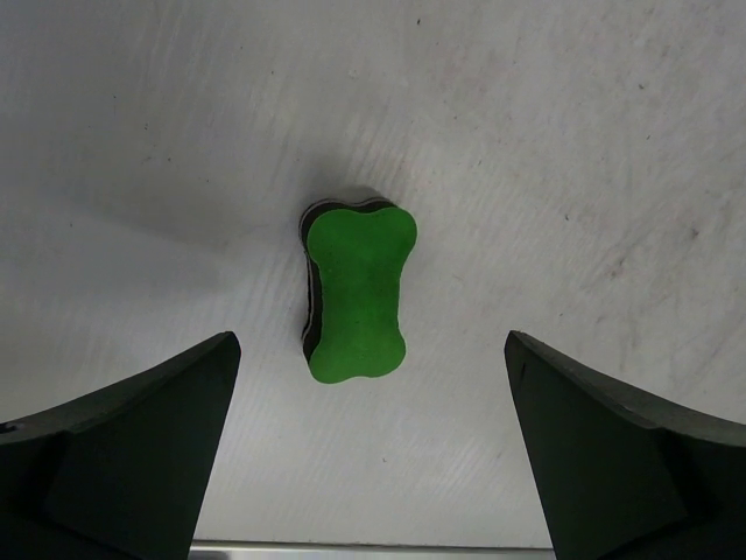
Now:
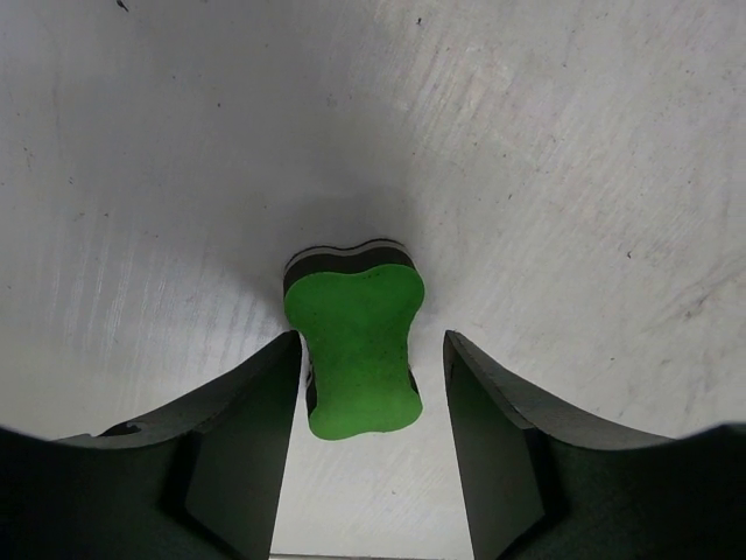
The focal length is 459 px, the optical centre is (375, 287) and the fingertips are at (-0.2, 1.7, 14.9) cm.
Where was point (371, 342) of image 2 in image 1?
[371, 278]
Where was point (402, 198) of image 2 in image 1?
[402, 159]
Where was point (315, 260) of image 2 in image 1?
[331, 205]
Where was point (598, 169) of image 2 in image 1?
[541, 144]
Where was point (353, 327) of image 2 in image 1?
[359, 261]
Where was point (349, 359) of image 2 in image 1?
[352, 294]
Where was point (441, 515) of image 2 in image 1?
[425, 488]
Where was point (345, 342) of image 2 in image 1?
[351, 276]
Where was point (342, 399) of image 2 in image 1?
[342, 336]
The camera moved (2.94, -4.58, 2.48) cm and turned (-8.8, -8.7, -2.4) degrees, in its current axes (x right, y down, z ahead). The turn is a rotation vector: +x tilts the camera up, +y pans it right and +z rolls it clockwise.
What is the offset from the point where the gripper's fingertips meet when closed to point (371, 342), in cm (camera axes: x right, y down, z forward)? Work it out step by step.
In image 1: (371, 278)
Lens distortion: small
With the camera's turn undone = (371, 278) rotated by (8.8, 8.7, 2.4) degrees = (444, 207)
Disparity in y = 207 - 342 = -135 px
Pixels from centre = 207 - 287 = -80 px
Depth = (focal length * move down - pixels from centre * move ahead) / disparity = (459 * (-4.58) - (-80) * 2.48) / (-135) = (-2102.22 - (-198.4)) / (-135) = -1903.82 / (-135) = 14.1 cm
Right of the camera = (x - centre x) * depth / focal length = (371 - 375) * 14.1 / 459 = -0.1 cm
Down from the camera = (y - centre y) * depth / focal length = (342 - 287) * 14.1 / 459 = 1.7 cm
Offset = (right, down, depth) - fingertips = (-0.1, 1.7, 14.1) - (-0.2, 1.7, 14.9) = (0.1, 0.0, -0.8) cm
Would closing now pinch that exact spot? yes
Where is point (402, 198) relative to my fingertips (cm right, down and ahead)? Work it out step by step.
In image 1: (402, 159)
Lens distortion: small
With the camera's turn undone = (402, 159) rotated by (8.8, 8.7, 2.4) degrees = (484, 78)
Disparity in y = 78 - 198 = -120 px
Pixels from centre = 78 - 287 = -209 px
Depth = (focal length * move down - pixels from centre * move ahead) / disparity = (459 * (-4.58) - (-209) * 2.48) / (-120) = (-2102.22 - (-518.32)) / (-120) = -1583.9 / (-120) = 13.2 cm
Right of the camera = (x - centre x) * depth / focal length = (402 - 375) * 13.2 / 459 = 0.8 cm
Down from the camera = (y - centre y) * depth / focal length = (198 - 287) * 13.2 / 459 = -2.6 cm
Offset = (right, down, depth) - fingertips = (0.8, -2.6, 13.2) - (-0.2, 1.7, 14.9) = (1.0, -4.3, -1.7) cm
Would closing now pinch that exact spot? no
